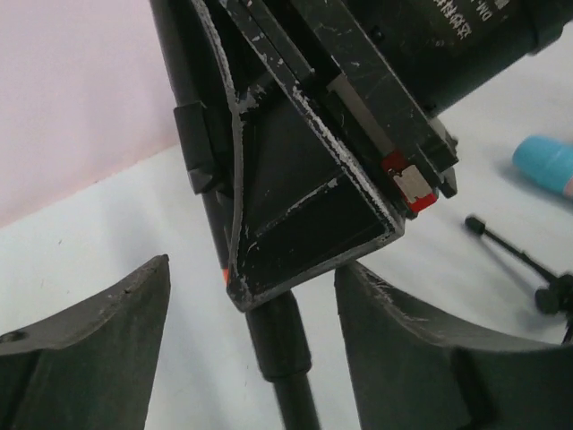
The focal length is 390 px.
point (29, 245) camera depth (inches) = 20.7
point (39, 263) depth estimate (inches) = 19.5
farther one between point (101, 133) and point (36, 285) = point (101, 133)
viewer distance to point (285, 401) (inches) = 6.4
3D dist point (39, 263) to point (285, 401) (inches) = 18.6
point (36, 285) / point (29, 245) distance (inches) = 3.5
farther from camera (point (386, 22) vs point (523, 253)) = point (523, 253)
